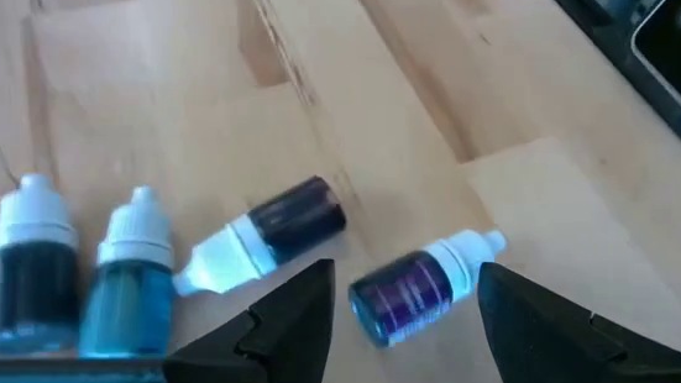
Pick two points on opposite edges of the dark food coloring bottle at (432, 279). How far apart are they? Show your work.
Physical size ≈ 2.0 cm
Endpoints: (416, 251), (448, 308)
Size in pixels = √((448 − 416)² + (308 − 251)²) = 65 px
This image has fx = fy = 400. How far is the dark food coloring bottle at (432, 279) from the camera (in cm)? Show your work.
Distance = focal length × physical size / size in pixels = 400 × 2.0 / 65 = 12.3 cm
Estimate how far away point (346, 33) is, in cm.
21.1
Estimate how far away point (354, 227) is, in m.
0.152
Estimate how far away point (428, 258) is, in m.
0.123
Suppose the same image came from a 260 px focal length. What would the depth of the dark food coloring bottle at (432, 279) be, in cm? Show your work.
Distance = focal length × physical size / size in pixels = 260 × 2.0 / 65 = 8.0 cm
